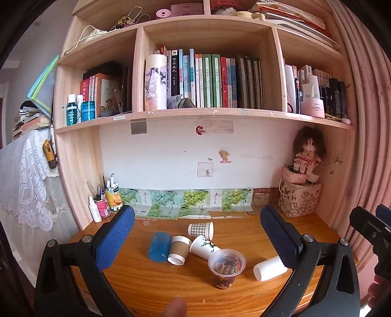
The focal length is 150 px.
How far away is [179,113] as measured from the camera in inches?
13.54

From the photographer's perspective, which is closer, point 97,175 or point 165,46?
point 165,46

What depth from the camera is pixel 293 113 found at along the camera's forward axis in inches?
12.66

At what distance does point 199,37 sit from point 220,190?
662mm

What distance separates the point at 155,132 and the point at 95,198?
0.445m

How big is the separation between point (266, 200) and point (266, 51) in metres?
0.684

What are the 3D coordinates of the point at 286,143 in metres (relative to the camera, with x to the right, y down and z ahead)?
(0.444, -0.097, 0.634)

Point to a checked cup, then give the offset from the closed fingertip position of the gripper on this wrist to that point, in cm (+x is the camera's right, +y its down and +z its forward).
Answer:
(201, 231), offset (1.9, 20.6, 36.6)

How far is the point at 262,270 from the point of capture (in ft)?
0.985

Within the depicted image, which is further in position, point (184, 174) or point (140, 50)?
point (184, 174)

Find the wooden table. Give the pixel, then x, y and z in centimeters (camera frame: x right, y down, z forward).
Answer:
(151, 282), at (-12.8, 34.8, 31.8)

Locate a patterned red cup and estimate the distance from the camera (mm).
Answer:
(226, 268), 323 mm

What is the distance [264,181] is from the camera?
2.269ft

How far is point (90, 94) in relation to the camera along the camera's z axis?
0.469 meters

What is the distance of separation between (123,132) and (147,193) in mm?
334

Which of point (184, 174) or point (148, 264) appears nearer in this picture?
point (148, 264)

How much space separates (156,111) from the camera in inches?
13.60

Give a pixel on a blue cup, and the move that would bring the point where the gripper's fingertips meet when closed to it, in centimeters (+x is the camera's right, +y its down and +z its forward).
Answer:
(159, 246), offset (-11.5, 23.0, 28.4)

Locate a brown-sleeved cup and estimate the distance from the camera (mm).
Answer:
[178, 250], 400 mm

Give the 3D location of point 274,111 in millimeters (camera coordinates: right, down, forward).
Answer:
(198, -130, 327)

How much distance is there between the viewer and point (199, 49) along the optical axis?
45.5cm

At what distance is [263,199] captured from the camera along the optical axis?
2.346 ft
